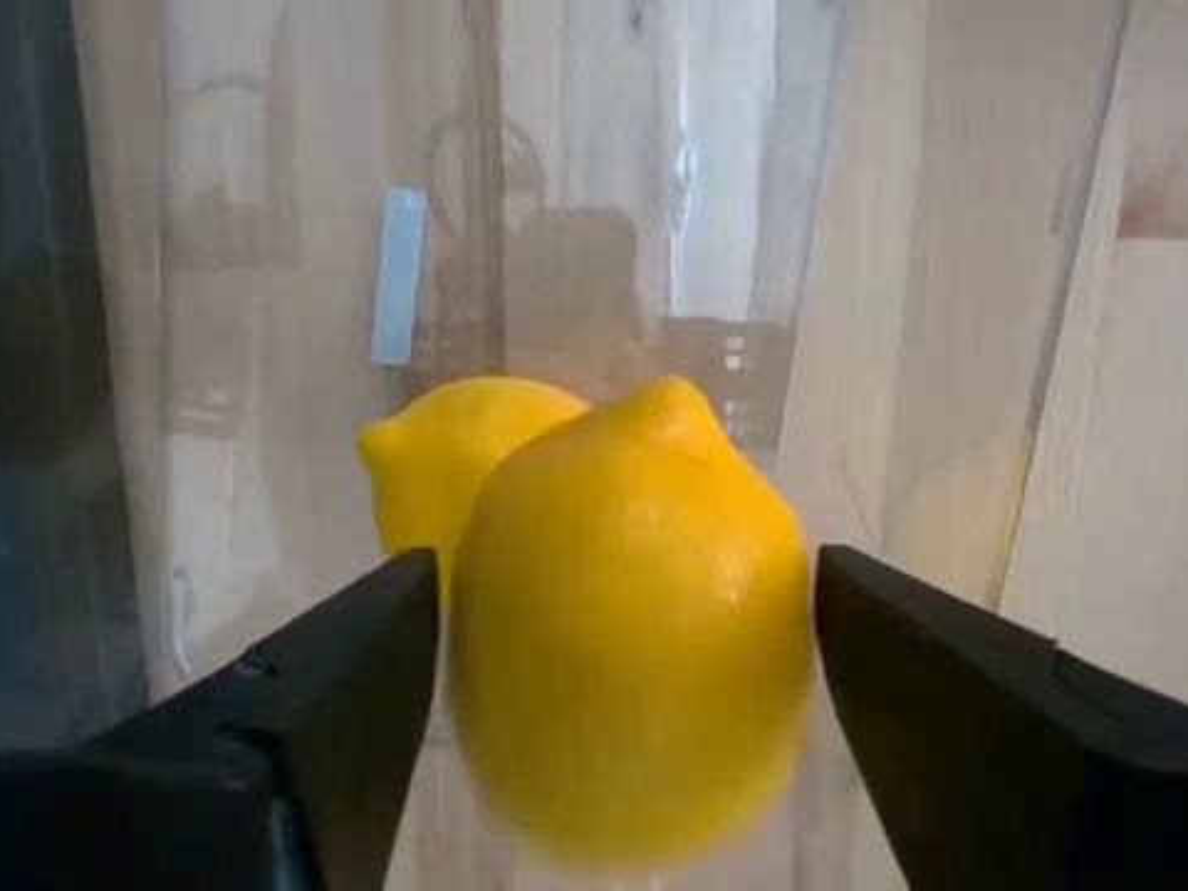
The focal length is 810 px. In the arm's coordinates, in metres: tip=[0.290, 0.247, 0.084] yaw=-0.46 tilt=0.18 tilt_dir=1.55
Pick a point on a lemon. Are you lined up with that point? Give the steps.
Lemon: at (632, 649)
Going straight down, the gripper lands at: (646, 585)
Error right in the image ≈ -0.001 m
Error up in the image ≈ 0.000 m
Image right, in the arm's axes = (cos(yaw), sin(yaw)) = (cos(-0.46), sin(-0.46)) = (0.896, -0.444)
Image up, in the arm's axes = (-sin(yaw), cos(yaw)) = (0.444, 0.896)
Move = error right · image right + error up · image up = -0.001 · (0.896, -0.444) + 0.000 · (0.444, 0.896) = (-0.001, 0.000) m
Target = tip + move = (0.290, 0.247) + (-0.001, 0.000) = (0.289, 0.247) m
Length of the move = √((-0.001)² + 0.000²) = 0.001 m
Lined up (within 0.02 m)? 0.001 < 0.02, so yes
